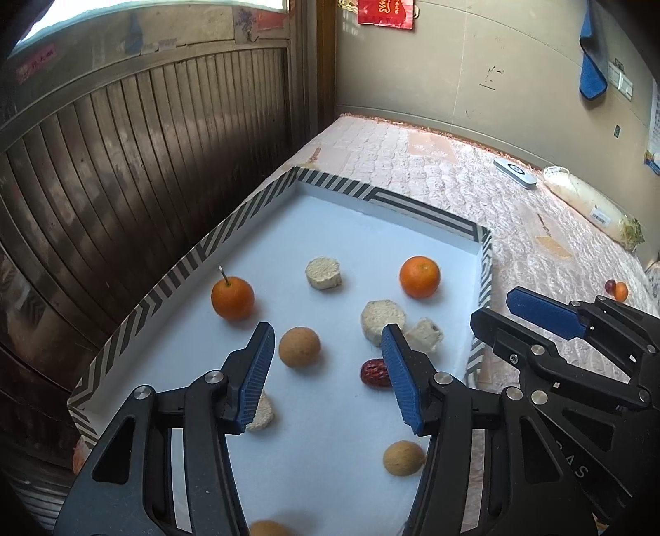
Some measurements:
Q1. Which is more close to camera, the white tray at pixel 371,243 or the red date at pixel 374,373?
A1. the red date

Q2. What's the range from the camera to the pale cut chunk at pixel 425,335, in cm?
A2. approximately 14.9 centimeters

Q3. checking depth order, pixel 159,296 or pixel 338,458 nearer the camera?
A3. pixel 338,458

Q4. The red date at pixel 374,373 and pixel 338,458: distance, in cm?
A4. approximately 6.0 centimeters

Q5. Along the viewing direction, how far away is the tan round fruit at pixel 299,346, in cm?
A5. approximately 15.0 centimeters

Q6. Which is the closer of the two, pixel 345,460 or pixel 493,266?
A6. pixel 345,460

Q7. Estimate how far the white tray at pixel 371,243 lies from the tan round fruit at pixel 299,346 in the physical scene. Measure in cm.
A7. approximately 13.1 centimeters

